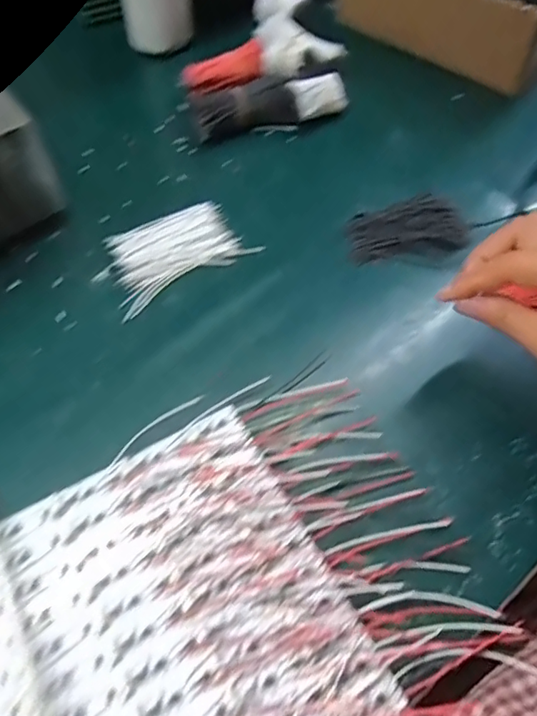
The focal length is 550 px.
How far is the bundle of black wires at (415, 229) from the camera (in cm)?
45.5
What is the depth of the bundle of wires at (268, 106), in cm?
52.1
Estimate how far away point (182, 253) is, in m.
0.442
